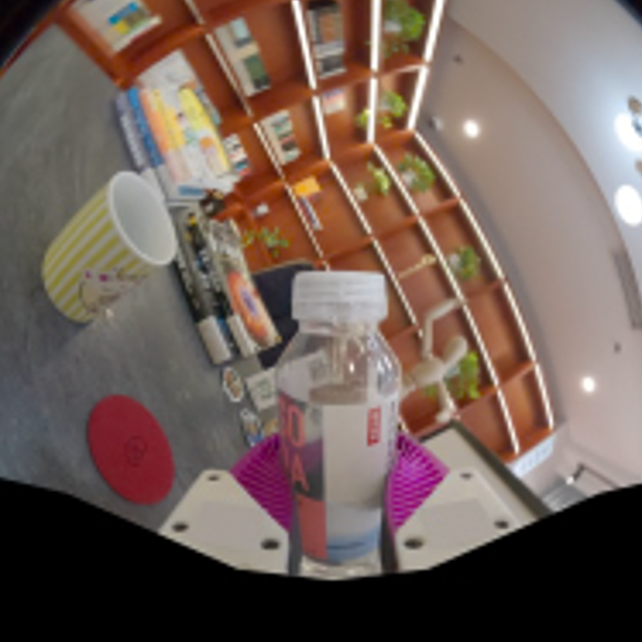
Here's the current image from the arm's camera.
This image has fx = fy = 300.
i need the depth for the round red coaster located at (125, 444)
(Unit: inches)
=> Looks like 6.7 inches.
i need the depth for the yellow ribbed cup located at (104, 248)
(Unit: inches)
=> Looks like 5.4 inches.
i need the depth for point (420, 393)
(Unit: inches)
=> Looks like 95.5 inches.
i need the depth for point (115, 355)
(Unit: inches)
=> Looks like 8.0 inches.
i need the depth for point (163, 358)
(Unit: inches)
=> Looks like 10.7 inches.
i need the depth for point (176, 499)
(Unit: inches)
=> Looks like 7.5 inches.
